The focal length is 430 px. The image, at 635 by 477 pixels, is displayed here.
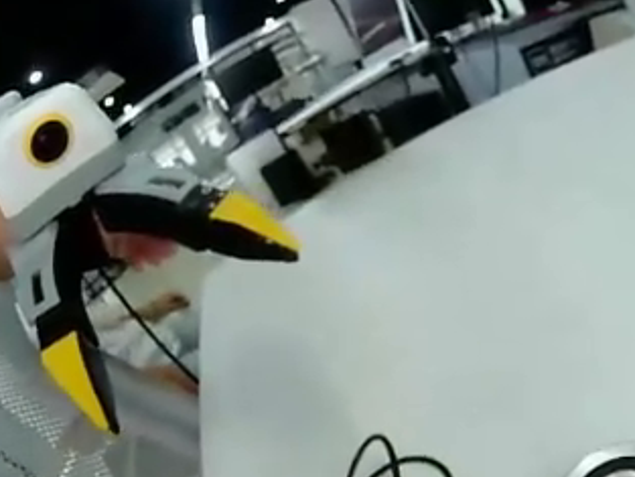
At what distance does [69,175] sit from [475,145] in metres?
0.38

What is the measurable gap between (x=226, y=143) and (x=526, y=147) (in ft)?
13.16

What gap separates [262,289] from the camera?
0.38 meters

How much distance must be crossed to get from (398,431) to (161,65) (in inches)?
182.43

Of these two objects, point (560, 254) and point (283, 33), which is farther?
point (283, 33)

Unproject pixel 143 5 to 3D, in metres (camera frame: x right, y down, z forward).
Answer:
(-1.490, -1.908, 2.929)

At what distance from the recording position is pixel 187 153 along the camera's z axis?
162.40 inches

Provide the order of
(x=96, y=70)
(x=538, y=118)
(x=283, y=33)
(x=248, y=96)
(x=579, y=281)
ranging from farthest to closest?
(x=283, y=33) → (x=96, y=70) → (x=248, y=96) → (x=538, y=118) → (x=579, y=281)

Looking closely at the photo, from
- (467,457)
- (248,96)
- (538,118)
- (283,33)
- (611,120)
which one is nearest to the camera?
(467,457)

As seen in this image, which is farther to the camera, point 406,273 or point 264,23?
point 264,23

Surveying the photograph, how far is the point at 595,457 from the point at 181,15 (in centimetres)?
416.3

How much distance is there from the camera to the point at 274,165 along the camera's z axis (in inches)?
125.63

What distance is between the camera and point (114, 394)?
0.834ft

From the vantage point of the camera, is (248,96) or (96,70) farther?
(96,70)

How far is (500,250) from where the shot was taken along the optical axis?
23.9 cm

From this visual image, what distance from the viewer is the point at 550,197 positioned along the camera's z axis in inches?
10.19

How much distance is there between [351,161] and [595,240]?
9.136 feet

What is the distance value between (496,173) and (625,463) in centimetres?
29.3

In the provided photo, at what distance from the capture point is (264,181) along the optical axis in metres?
3.25

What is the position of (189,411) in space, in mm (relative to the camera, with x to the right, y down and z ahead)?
(-97, 121, 286)

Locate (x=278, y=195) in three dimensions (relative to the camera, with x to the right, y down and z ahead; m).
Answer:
(-0.295, -0.322, 3.229)

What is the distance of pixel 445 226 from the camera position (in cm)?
30.3

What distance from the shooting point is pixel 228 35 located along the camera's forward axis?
4.13 m
